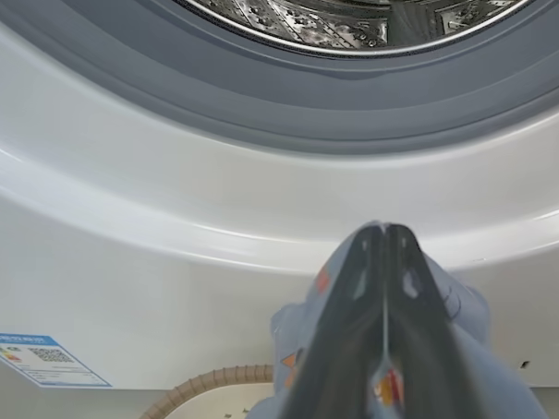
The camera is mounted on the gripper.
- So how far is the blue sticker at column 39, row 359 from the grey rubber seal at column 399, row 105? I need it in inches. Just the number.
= 13.8
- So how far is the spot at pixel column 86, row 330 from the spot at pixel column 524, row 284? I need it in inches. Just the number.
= 11.6
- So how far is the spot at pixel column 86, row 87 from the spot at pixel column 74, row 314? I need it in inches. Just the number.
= 7.2
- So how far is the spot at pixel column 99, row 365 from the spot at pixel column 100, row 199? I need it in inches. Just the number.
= 7.9
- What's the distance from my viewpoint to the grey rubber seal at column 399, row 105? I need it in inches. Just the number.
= 8.2
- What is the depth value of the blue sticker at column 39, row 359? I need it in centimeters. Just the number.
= 41.4
